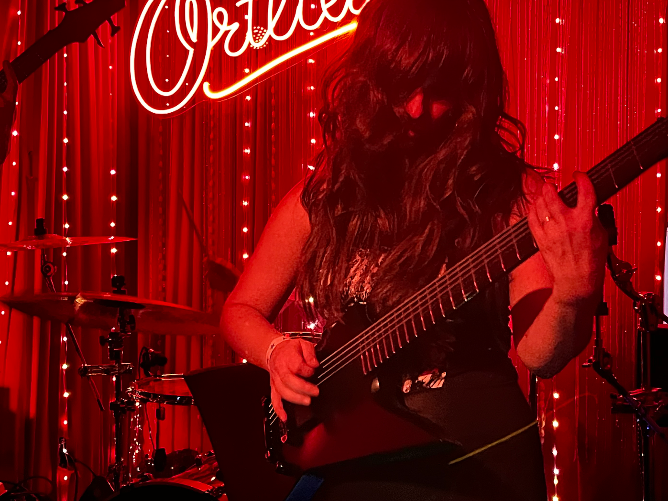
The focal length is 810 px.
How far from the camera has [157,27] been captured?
3989mm

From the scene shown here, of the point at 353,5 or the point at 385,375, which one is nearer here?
the point at 385,375

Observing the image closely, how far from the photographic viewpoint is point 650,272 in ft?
11.3

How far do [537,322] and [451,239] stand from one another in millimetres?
224

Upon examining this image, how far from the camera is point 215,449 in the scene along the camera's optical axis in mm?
1841

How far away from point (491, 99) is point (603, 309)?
1.17 meters

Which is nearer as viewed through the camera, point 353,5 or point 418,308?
point 418,308

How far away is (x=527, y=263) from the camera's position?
139 centimetres

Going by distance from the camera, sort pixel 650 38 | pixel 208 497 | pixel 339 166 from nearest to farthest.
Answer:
1. pixel 339 166
2. pixel 208 497
3. pixel 650 38

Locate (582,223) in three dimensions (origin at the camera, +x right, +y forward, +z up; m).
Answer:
(0.38, 1.21, 0.04)

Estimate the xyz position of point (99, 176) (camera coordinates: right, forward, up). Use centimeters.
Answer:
(-113, 401, 36)

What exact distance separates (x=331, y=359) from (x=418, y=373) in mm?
153

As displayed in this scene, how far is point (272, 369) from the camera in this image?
1458mm

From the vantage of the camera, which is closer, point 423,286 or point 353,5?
point 423,286

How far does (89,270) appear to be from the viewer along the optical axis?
3993mm

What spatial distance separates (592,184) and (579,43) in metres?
2.53

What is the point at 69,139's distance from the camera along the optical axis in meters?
3.94

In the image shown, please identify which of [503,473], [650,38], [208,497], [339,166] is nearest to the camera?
[503,473]

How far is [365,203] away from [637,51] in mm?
2406

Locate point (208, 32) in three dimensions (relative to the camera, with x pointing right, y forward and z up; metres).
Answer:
(-0.58, 3.78, 1.00)

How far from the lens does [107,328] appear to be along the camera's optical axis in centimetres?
321

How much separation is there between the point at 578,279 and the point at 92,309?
7.04 feet

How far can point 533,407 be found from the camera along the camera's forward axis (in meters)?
2.89
